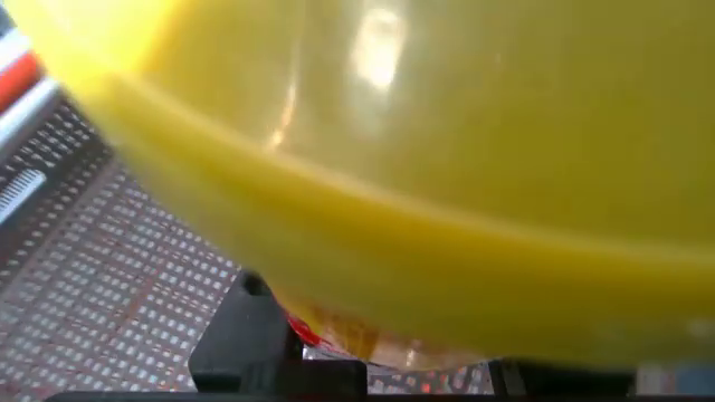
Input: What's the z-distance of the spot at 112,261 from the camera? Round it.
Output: about 36cm
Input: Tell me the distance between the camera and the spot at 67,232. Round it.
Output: about 37cm
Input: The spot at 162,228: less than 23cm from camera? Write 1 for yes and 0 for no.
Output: 0
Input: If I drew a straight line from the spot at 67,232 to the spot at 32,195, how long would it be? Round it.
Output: about 5cm
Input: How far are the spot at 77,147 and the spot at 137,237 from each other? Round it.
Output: about 11cm
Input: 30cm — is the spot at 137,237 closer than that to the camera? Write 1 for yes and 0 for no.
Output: 0
